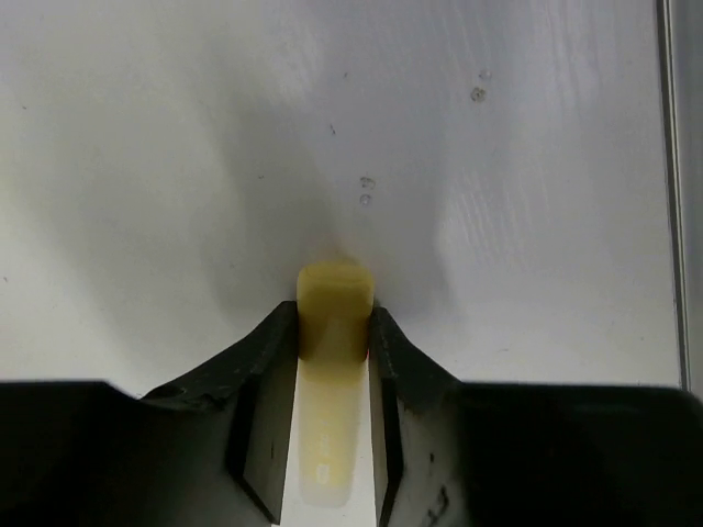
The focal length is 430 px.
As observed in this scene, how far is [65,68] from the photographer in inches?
4.55

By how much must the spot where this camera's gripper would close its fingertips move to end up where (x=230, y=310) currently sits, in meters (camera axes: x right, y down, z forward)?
(-0.037, -0.002, 0.002)

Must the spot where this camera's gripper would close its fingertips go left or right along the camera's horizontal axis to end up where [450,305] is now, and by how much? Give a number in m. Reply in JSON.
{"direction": "right", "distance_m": 0.040}

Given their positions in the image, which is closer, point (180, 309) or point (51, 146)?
point (51, 146)

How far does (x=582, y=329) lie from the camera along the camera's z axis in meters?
0.152

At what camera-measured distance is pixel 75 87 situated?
118 mm

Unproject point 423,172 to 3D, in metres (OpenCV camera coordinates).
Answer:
(0.021, -0.028, 0.127)

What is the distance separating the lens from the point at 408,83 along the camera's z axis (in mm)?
115

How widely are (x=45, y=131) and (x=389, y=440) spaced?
0.425 ft

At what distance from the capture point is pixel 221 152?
12.5cm

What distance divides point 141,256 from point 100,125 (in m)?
0.042

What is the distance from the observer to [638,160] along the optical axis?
0.124 m

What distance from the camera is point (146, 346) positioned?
0.526 feet

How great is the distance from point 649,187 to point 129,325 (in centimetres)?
17.8

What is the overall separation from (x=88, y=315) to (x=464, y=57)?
15.0cm

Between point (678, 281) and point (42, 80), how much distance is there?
0.667ft

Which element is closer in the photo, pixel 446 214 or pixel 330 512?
pixel 446 214

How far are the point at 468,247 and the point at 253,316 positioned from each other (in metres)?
0.077

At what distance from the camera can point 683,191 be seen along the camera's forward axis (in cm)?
12.8

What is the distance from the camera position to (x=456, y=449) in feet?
0.125

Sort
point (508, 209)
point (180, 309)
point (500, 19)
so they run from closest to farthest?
point (500, 19), point (508, 209), point (180, 309)

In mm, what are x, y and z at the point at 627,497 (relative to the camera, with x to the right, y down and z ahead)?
(19, 16, 29)

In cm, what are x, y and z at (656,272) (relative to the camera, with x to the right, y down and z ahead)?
(10.1, 0.2, 14.1)

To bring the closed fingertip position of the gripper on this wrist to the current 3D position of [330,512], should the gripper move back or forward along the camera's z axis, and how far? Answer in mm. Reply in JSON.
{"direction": "forward", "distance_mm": 55}

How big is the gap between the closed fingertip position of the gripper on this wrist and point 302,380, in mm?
25

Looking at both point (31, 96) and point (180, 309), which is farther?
point (180, 309)

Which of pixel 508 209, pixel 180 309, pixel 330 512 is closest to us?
pixel 508 209
